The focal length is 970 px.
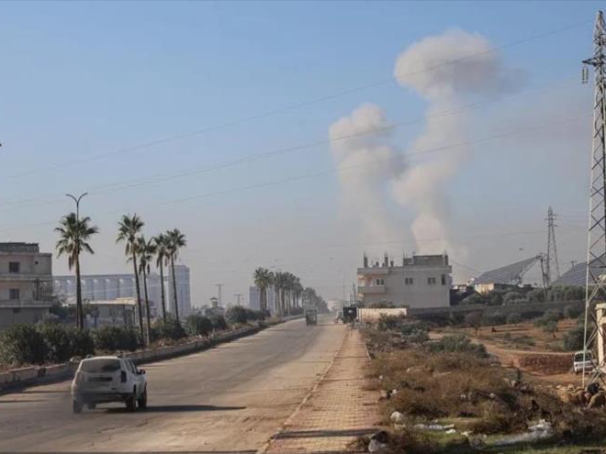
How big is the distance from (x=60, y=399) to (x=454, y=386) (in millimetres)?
14039

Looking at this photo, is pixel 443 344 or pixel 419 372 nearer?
pixel 419 372

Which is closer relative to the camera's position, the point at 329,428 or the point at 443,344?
the point at 329,428

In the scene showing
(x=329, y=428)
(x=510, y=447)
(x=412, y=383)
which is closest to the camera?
(x=510, y=447)

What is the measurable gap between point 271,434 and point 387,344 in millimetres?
55830

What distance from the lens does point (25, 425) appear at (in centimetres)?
2235

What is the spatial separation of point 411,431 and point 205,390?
20669 millimetres

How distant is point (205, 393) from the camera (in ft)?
112

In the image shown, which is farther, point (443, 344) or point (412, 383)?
point (443, 344)

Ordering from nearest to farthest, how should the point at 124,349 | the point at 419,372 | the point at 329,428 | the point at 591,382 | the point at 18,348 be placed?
the point at 329,428, the point at 419,372, the point at 591,382, the point at 18,348, the point at 124,349

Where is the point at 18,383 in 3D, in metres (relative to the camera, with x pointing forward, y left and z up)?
(40.96, 12.09, -6.68)

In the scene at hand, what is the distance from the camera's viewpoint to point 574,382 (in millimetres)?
47537

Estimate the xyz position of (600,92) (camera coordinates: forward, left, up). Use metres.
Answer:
(43.38, -13.20, 5.98)

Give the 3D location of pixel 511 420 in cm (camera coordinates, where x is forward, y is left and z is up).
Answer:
(1783, -381, -354)

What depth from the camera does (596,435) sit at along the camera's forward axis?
1701cm

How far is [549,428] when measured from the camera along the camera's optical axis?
651 inches

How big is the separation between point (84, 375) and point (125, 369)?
43.8 inches

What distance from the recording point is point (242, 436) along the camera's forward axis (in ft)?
64.0

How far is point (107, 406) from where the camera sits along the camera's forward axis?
28120 mm

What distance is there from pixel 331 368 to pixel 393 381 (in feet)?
52.8

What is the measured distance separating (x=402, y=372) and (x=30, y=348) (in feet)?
81.3

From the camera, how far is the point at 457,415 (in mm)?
21131

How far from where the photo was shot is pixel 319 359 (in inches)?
2330
